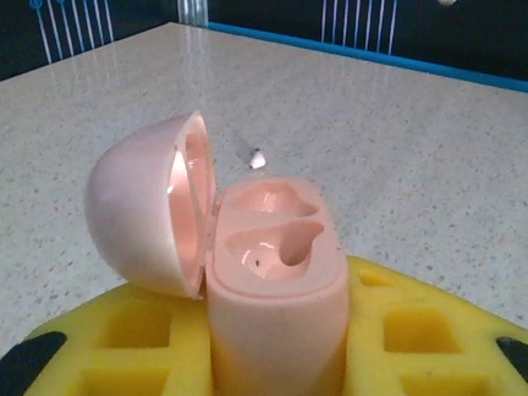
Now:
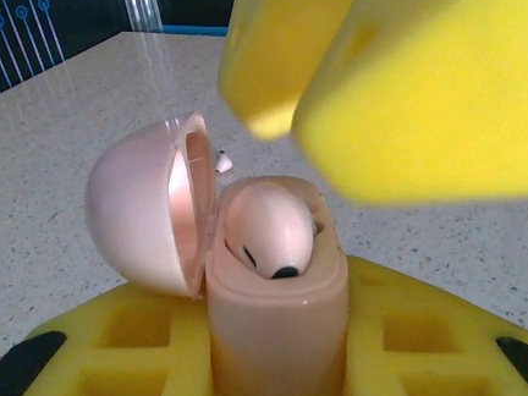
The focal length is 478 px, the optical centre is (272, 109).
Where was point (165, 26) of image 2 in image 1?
[211, 23]
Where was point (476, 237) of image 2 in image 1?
[488, 266]
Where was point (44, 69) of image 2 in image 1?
[94, 47]
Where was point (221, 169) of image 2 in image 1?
[255, 165]
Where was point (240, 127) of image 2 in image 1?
[276, 129]
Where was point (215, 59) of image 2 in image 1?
[257, 61]
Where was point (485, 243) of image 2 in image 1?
[497, 273]
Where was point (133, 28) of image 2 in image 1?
[180, 21]
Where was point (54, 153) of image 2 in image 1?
[98, 127]
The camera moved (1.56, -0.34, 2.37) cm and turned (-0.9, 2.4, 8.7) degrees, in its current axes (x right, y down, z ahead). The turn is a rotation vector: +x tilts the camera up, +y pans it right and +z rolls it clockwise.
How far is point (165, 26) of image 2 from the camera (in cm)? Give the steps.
Same point in image 1: (211, 23)
Lens distortion: small
Corrected for the turn = (211, 23) rotated by (0.9, -2.4, -8.7) degrees = (177, 26)
Disparity in x = 177 - 165 = 12 px
Pixels from centre = 177 - 272 = -95 px
Depth = (focal length × move right - pixels from centre × move ahead) / disparity = (478 × 1.56 - (-95) × 2.37) / 12 = (745.68 - (-225.15)) / 12 = 970.83 / 12 = 80.9 cm
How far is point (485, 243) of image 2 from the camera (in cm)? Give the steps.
Same point in image 1: (497, 273)
Lens distortion: small
Corrected for the turn = (497, 273) rotated by (0.9, -2.4, -8.7) degrees = (493, 228)
Disparity in y = 228 - 243 = -15 px
Pixels from centre = 228 - 109 = 119 px
Depth = (focal length × move down - pixels from centre × move ahead) / disparity = (478 × (-0.34) - 119 × 2.37) / (-15) = (-162.52 - 282.03) / (-15) = -444.55 / (-15) = 29.6 cm
